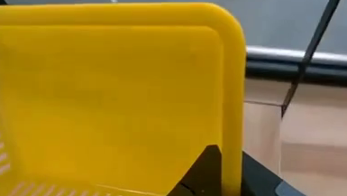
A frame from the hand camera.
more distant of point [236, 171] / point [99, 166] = Point [99, 166].
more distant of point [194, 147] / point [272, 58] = Point [272, 58].
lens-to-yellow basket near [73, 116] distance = 17 cm.
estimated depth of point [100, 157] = 17 cm.
